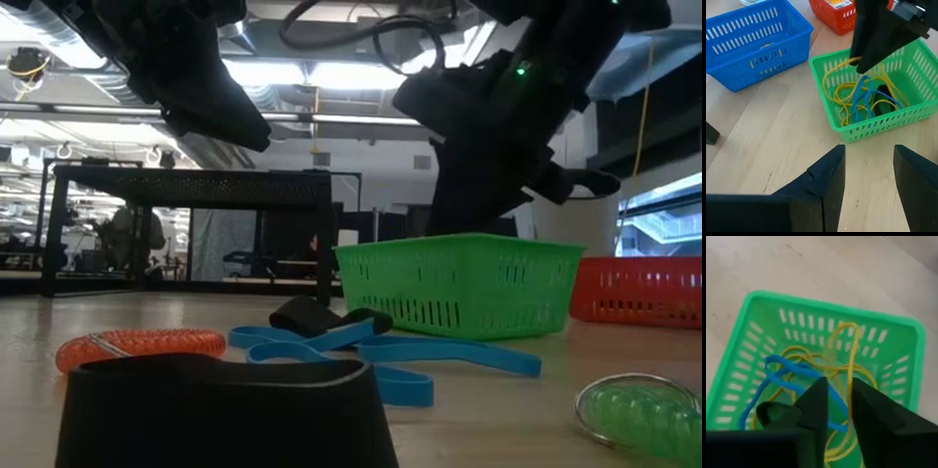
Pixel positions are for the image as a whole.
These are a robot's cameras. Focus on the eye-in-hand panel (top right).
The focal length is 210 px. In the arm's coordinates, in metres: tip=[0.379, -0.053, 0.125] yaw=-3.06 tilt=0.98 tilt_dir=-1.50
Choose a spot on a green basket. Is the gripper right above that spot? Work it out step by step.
Green basket: at (900, 116)
Spot straight below the gripper: (856, 209)
Error right in the image ≈ 0.046 m
Error up in the image ≈ 0.086 m
Image right, in the arm's axes = (cos(yaw), sin(yaw)) = (cos(-3.06), sin(-3.06)) = (-0.997, -0.082)
Image up, in the arm's axes = (-sin(yaw), cos(yaw)) = (0.082, -0.997)
Move = error right × image right + error up × image up = 0.046 × (-0.997, -0.082) + 0.086 × (0.082, -0.997) = (-0.039, -0.090) m
Target = tip + move = (0.379, -0.053) + (-0.039, -0.090) = (0.340, -0.143) m
Length of the move = √((-0.039)² + (-0.090)²) = 0.098 m
Lined up (within 0.02 m)? 0.098 ≥ 0.02, so no
